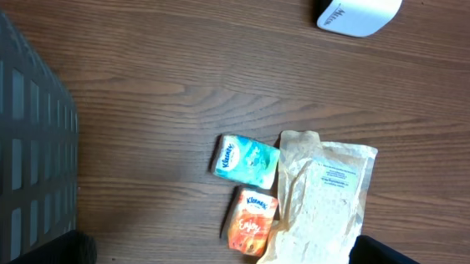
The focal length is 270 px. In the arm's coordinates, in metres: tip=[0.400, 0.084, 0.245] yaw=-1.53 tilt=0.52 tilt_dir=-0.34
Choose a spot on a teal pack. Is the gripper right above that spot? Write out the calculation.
Teal pack: at (247, 158)
Spot straight below the gripper: (178, 181)
Gap right in the image ≈ 0.080 m
Gap up in the image ≈ 0.031 m
Image right, in the arm's axes = (cos(yaw), sin(yaw)) = (cos(-1.53), sin(-1.53)) = (0.041, -0.999)
Image up, in the arm's axes = (-sin(yaw), cos(yaw)) = (0.999, 0.041)
Move = gap right × image right + gap up × image up = 0.080 × (0.041, -0.999) + 0.031 × (0.999, 0.041) = (0.034, -0.079) m
New position = tip + move = (0.400, 0.084) + (0.034, -0.079) = (0.434, 0.005) m
Distance to move = √(0.034² + (-0.079)²) = 0.086 m
Lined up (within 0.02 m)? 0.086 ≥ 0.02, so no
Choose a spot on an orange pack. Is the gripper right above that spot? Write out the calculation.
Orange pack: at (255, 207)
Spot straight below the gripper: (178, 181)
Gap right in the image ≈ 0.092 m
Gap up in the image ≈ -0.030 m
Image right, in the arm's axes = (cos(yaw), sin(yaw)) = (cos(-1.53), sin(-1.53)) = (0.041, -0.999)
Image up, in the arm's axes = (-sin(yaw), cos(yaw)) = (0.999, 0.041)
Move = gap right × image right + gap up × image up = 0.092 × (0.041, -0.999) + (-0.030) × (0.999, 0.041) = (-0.026, -0.093) m
New position = tip + move = (0.400, 0.084) + (-0.026, -0.093) = (0.374, -0.009) m
Distance to move = √((-0.026)² + (-0.093)²) = 0.097 m
Lined up (within 0.02 m)? 0.097 ≥ 0.02, so no
